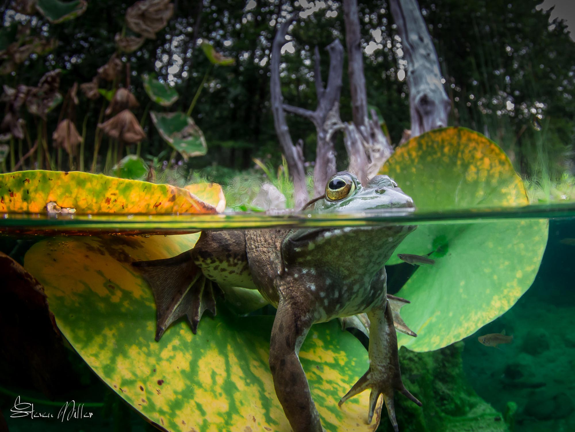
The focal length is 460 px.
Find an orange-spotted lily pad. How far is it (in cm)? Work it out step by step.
Pixel: (463, 248)
Endpoints: (461, 129), (464, 336)
Size in pixels = √((464 - 461)² + (336 - 129)²) = 207 px
True size ≈ 21.0 cm
Depth = focal length × true size / size in pixels = 460 × 21.0 / 207 = 46.7 cm
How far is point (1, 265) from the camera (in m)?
0.348
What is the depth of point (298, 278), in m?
0.362
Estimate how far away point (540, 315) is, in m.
0.450
